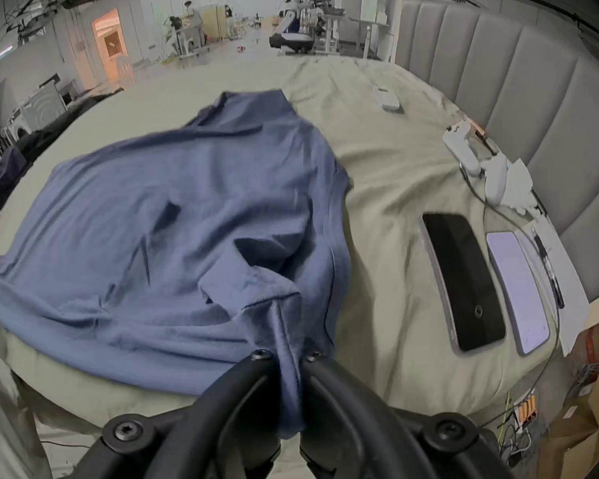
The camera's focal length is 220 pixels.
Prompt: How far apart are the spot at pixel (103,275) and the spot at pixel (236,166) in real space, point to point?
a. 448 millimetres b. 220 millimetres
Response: b

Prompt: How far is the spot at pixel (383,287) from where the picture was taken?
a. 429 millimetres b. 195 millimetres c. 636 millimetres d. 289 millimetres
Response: b

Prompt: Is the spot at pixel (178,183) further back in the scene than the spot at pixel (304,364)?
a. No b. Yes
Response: b

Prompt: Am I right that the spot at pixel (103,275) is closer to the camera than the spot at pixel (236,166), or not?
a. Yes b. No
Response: a

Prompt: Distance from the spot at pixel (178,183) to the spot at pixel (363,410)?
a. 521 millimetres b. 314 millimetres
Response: b

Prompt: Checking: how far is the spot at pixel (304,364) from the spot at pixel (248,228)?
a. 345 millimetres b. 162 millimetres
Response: b

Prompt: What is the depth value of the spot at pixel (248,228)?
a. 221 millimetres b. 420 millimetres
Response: a

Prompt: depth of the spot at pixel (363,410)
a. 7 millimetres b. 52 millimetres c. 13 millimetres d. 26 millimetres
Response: b

